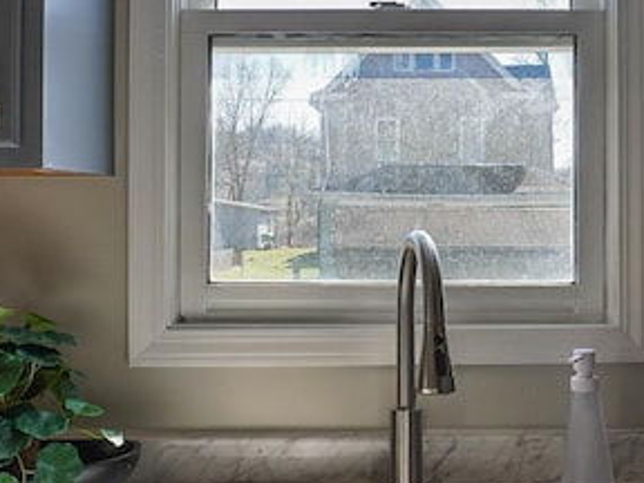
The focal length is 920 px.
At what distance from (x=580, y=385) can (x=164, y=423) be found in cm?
67

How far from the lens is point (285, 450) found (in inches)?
58.2

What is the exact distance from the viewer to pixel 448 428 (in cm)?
149

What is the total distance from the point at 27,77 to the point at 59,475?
0.51 m

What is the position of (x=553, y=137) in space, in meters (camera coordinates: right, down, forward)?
(0.40, -0.18, 1.54)

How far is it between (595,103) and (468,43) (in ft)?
0.79

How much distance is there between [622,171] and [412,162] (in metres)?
0.35

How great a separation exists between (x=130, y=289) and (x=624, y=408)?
82cm

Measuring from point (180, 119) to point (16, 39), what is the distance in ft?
1.29

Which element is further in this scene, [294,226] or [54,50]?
[294,226]

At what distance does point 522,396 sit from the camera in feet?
4.86

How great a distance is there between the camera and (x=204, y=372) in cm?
152

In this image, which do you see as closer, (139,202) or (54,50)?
(54,50)

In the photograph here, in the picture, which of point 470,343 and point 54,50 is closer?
point 54,50

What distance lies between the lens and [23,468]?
1.28 m

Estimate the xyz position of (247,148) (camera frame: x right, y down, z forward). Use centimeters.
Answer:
(-13, -16, 159)

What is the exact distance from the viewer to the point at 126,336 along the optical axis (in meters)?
1.53

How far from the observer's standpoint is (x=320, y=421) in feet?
4.93

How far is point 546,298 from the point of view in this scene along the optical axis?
60.4 inches

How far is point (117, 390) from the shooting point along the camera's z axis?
1.53 metres

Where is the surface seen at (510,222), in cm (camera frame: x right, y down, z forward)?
(33, -3, 155)
